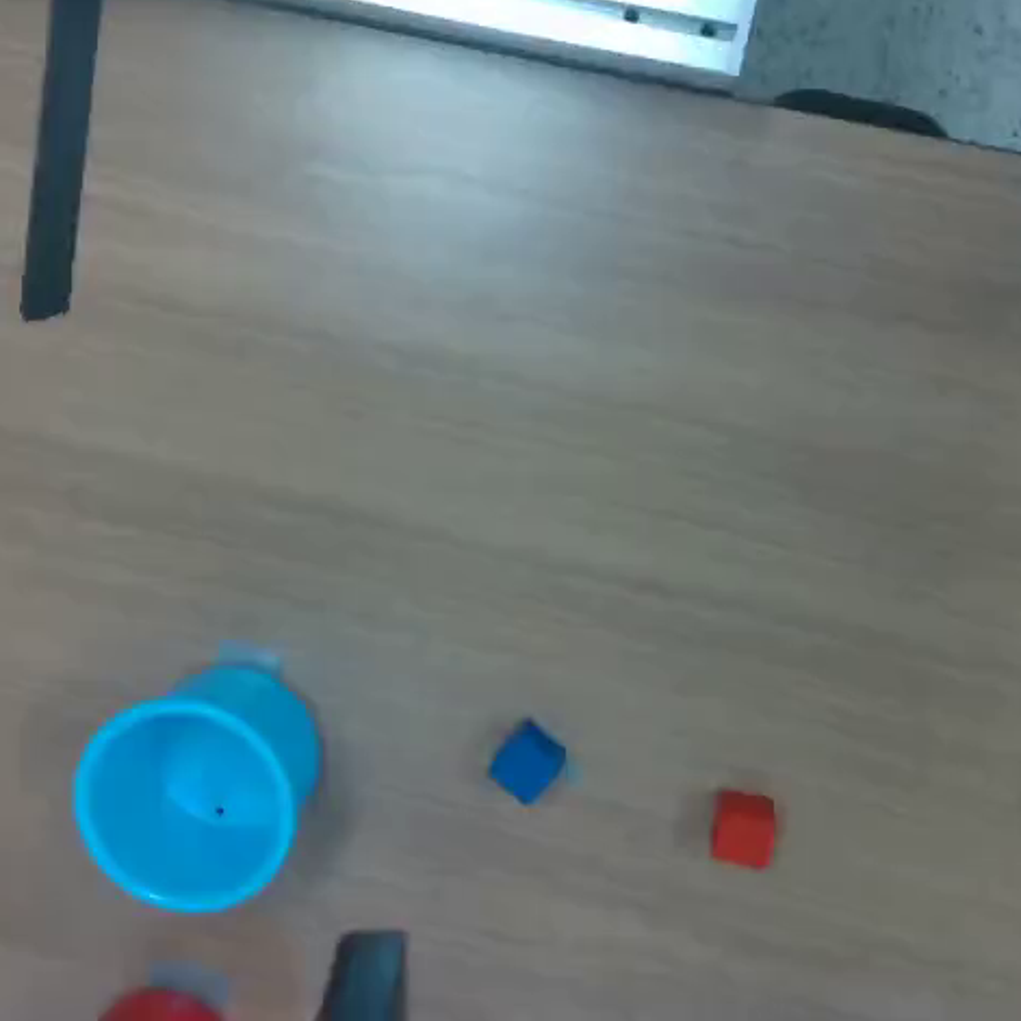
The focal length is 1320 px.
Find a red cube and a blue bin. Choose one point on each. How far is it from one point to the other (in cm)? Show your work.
Red cube: at (746, 829), depth ≈ 60.2 cm
Blue bin: at (194, 787), depth ≈ 65.3 cm
Gap in the image plane ≈ 26.2 cm
Depth gap = 65.3 - 60.2 = 5.1 cm
Total distance = √(gap in the image plane² + depth gap²) = √(26.2² + 5.1²) = 26.7 cm
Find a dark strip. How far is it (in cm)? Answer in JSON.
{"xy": [59, 154], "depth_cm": 60.5}
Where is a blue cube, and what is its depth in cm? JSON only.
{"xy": [525, 761], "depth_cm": 61.0}
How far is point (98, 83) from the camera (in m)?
0.596
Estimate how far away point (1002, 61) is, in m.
1.125
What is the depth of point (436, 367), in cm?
60.3
